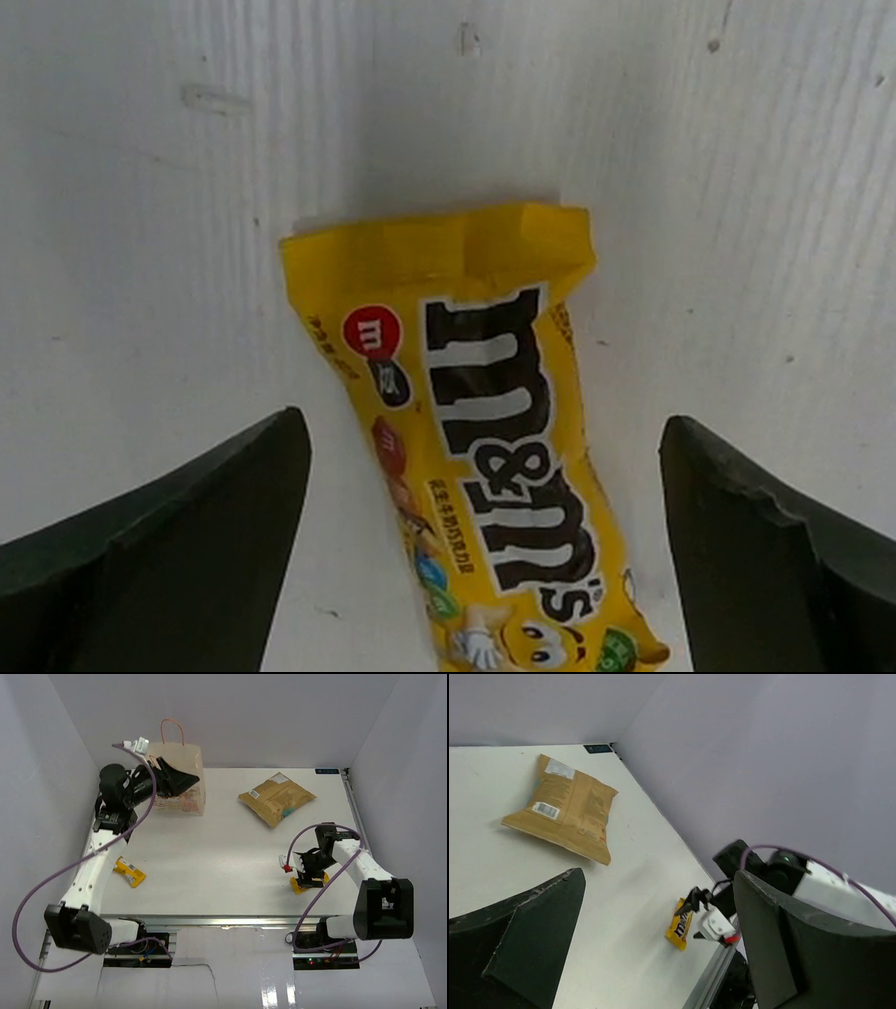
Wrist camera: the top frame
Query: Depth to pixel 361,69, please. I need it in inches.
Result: 6.3 in.
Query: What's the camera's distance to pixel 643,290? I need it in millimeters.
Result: Around 175 mm.
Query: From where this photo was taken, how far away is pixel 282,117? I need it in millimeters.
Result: The camera is 164 mm from pixel 282,117.
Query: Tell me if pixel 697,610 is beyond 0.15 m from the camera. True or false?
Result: False
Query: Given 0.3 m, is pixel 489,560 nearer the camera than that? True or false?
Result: True
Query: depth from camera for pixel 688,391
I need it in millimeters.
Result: Pixel 688,391 sits about 185 mm away.
